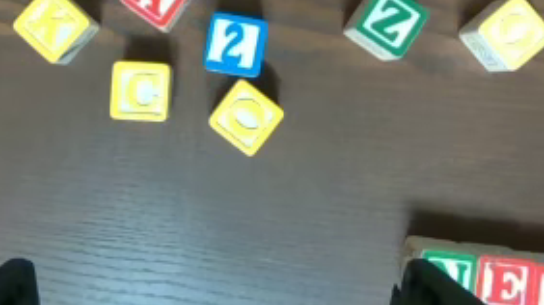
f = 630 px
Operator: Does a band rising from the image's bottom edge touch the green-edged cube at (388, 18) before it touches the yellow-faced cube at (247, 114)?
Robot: no
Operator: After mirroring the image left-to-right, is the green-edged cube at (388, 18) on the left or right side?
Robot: left
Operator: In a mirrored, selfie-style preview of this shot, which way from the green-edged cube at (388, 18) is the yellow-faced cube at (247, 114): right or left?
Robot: right
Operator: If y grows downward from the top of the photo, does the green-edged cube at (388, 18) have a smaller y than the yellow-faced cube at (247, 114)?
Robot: yes
